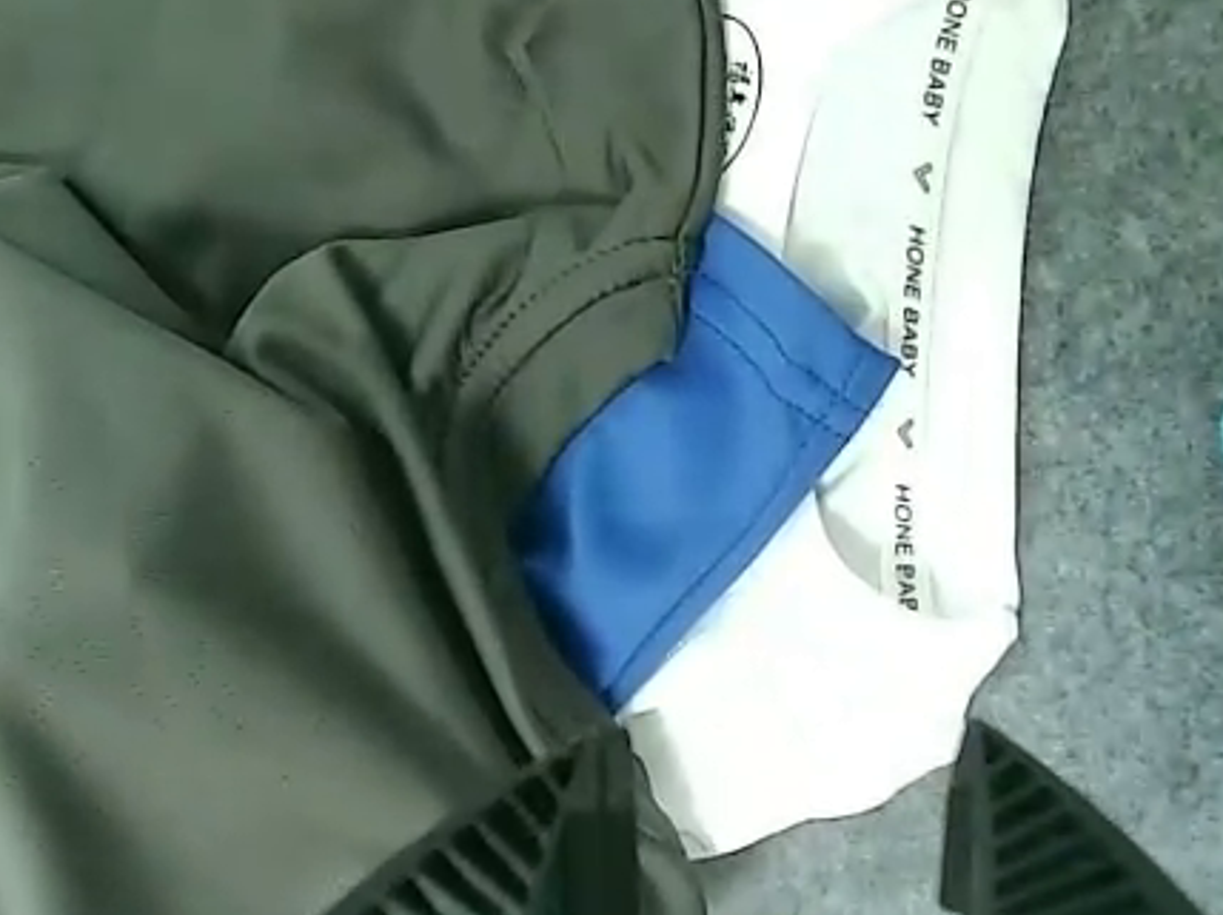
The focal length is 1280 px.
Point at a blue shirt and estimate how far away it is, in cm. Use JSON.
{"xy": [682, 463], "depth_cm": 24.4}
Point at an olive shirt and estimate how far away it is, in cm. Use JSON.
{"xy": [115, 520], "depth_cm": 20.4}
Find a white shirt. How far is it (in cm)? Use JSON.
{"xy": [913, 292], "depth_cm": 24.3}
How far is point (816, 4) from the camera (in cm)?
23.9
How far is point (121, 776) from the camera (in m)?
0.201
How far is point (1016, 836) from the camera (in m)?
0.110
